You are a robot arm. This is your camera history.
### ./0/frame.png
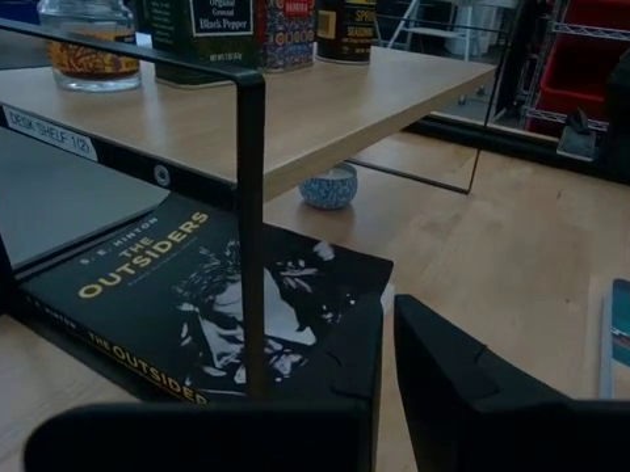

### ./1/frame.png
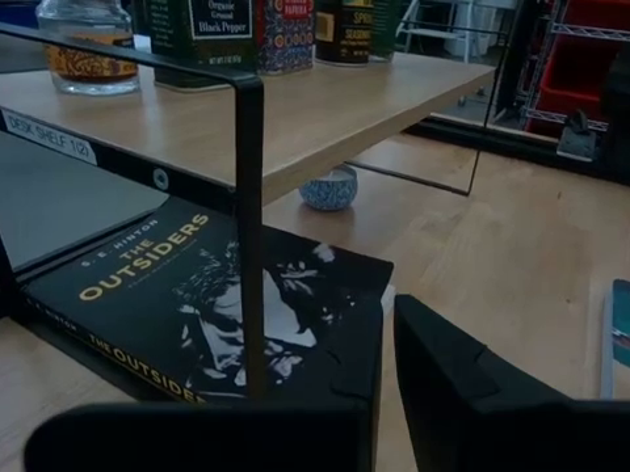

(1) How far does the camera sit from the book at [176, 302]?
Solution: Somewhere near 0.279 metres.
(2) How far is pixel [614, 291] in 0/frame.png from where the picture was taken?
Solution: The depth is 0.317 metres.
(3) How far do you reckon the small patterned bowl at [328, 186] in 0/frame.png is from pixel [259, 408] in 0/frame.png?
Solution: About 0.410 metres.
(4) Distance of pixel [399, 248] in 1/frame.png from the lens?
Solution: 0.391 metres or so.
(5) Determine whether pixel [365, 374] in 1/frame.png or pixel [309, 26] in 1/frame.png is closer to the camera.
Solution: Pixel [365, 374] in 1/frame.png.
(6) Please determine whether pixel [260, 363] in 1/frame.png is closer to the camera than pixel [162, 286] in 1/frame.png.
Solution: Yes
